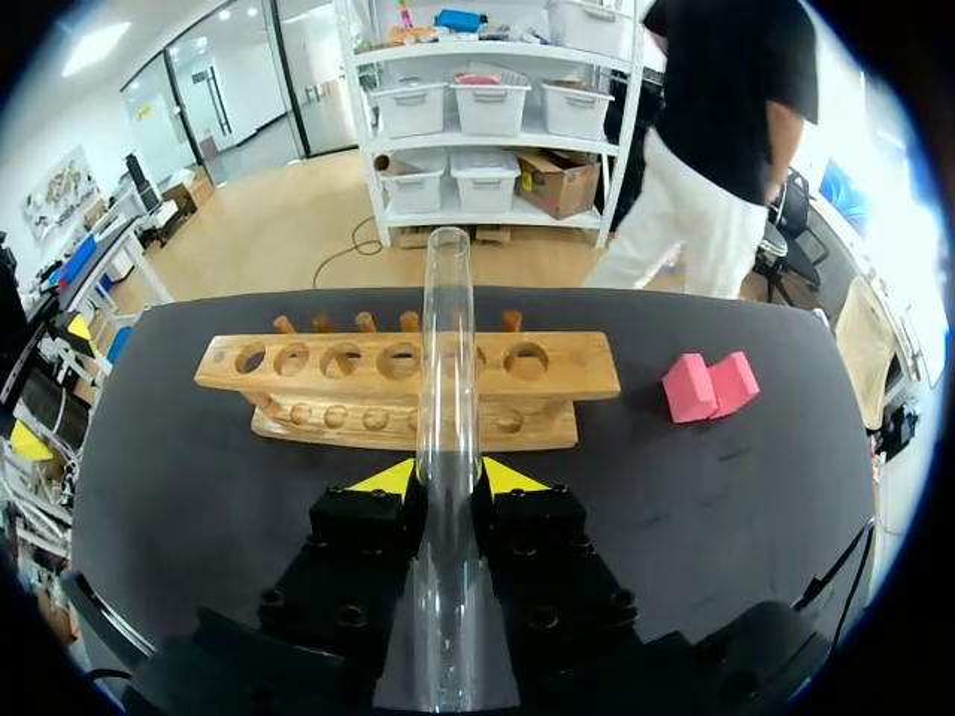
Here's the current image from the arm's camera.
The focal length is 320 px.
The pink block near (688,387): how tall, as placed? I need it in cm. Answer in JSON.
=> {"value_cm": 4}
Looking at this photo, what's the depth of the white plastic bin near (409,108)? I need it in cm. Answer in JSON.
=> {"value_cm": 96}
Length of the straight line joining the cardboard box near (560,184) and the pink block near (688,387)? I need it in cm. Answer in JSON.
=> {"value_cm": 132}
